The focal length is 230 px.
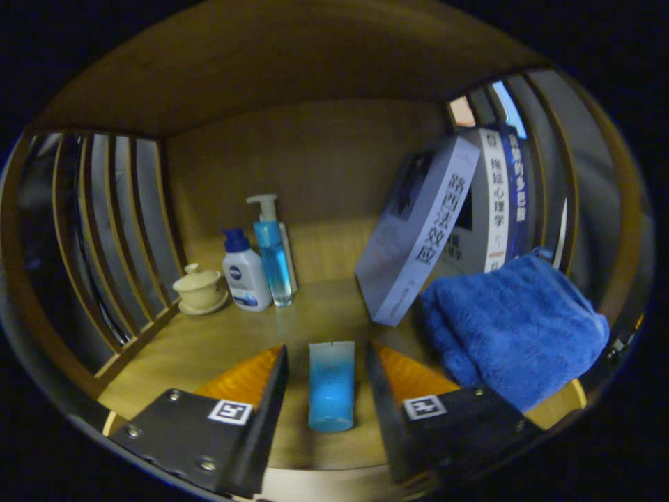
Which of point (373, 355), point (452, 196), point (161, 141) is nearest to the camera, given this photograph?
point (373, 355)

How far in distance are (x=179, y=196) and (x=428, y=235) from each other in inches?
16.56

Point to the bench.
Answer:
(210, 349)

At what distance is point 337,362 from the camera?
165 mm

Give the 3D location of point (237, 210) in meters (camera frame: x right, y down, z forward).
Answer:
(-0.167, -0.082, 0.364)

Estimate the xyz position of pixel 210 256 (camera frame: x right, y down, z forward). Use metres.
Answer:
(-0.233, 0.009, 0.385)

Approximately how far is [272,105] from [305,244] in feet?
0.956

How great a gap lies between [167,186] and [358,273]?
1.334 ft

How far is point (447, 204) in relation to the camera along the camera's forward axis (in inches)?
7.85

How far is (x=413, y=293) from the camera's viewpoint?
0.749ft

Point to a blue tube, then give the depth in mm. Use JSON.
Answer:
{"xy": [332, 383], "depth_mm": 141}

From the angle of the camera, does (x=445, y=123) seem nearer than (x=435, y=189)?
No

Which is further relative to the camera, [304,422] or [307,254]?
[307,254]

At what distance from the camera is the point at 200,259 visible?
0.386 metres

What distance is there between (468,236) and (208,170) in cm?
42.5

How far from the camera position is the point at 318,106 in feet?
1.030

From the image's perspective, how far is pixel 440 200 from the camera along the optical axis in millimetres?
199

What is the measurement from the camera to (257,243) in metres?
0.377

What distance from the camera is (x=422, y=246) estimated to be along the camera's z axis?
21.4 cm
